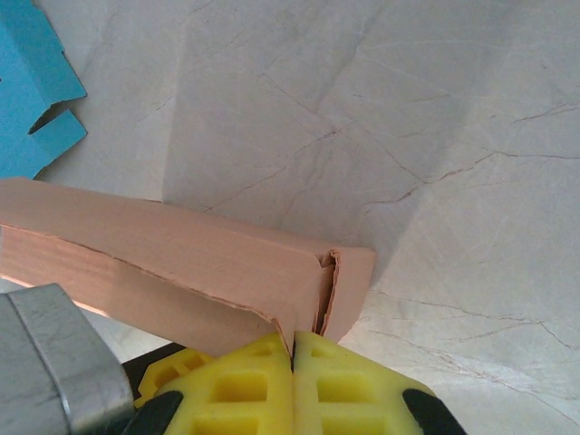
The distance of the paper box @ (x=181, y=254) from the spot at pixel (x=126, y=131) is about 184 millimeters.
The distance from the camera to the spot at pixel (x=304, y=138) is 210 millimeters.
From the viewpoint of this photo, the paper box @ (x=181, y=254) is 116 millimeters away.
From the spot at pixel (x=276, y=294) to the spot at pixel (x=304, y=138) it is 131 millimeters.
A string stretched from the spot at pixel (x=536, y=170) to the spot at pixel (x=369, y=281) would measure 98 millimeters.
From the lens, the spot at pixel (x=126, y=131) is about 261 millimeters away.
